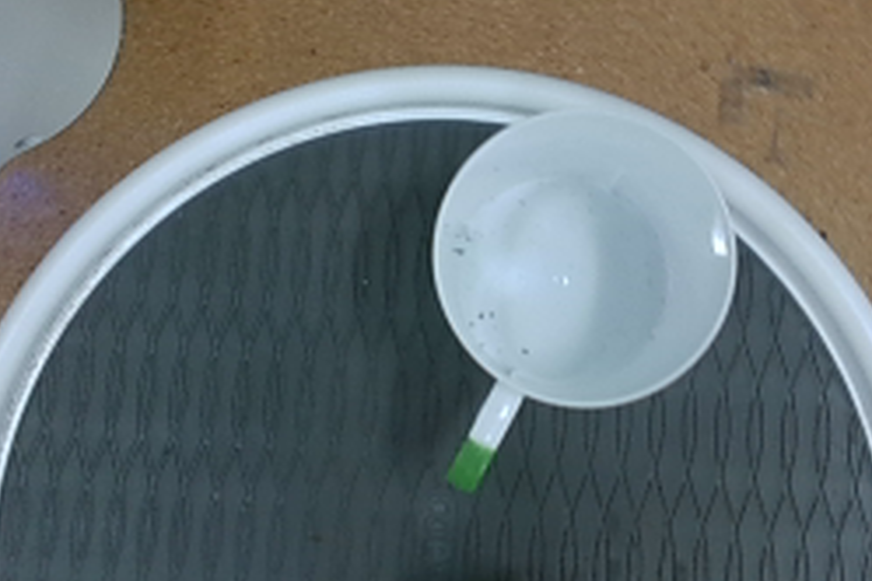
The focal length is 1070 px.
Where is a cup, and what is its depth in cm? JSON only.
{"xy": [586, 243], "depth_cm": 32.8}
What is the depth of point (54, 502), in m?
0.332
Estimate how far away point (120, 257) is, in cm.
34.0
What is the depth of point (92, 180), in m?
0.529
